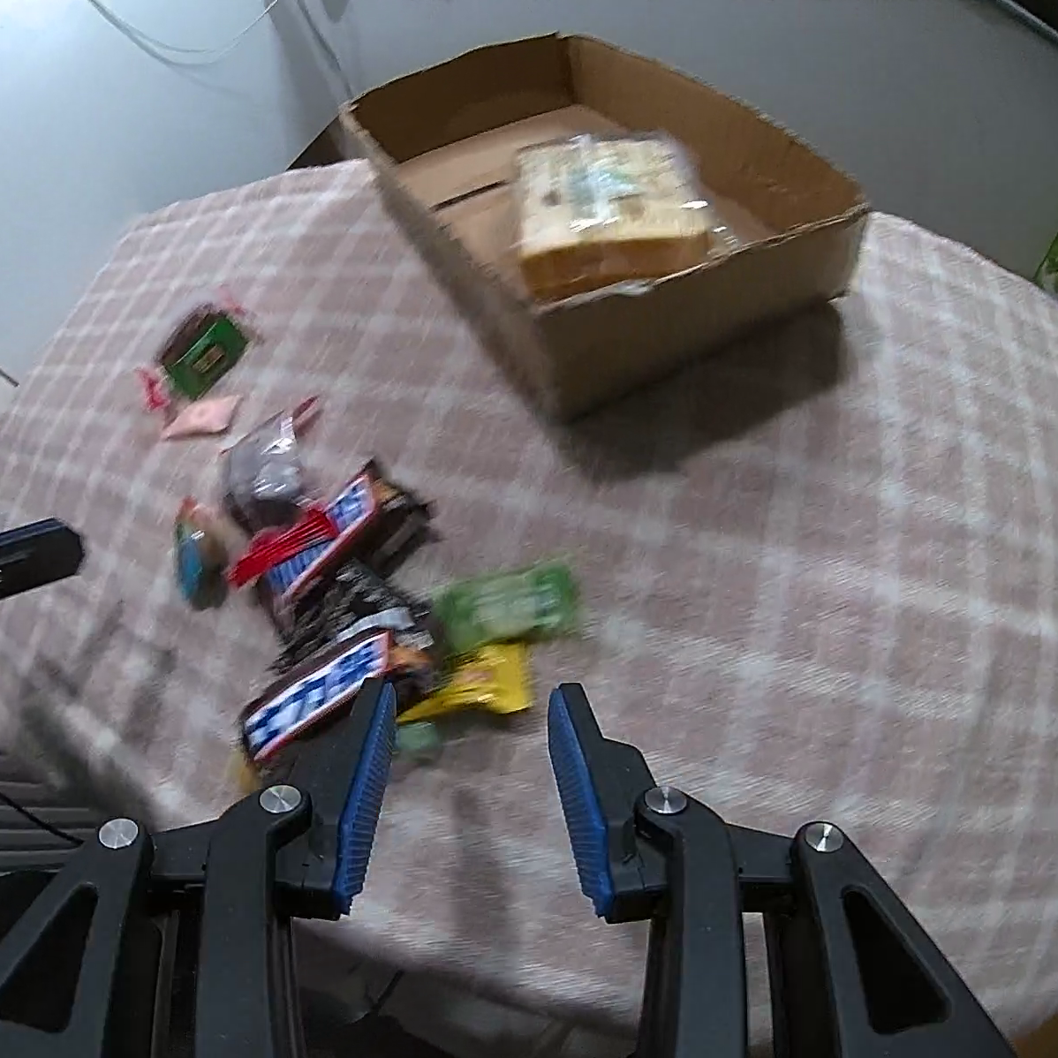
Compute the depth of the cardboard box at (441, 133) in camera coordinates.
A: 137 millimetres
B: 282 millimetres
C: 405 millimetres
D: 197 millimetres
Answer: B
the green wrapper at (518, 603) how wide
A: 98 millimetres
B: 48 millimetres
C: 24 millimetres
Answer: C
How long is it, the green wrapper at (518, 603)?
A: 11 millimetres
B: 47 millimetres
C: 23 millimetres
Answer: B
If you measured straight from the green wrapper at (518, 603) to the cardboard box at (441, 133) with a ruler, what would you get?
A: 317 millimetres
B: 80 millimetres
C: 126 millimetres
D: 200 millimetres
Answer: A
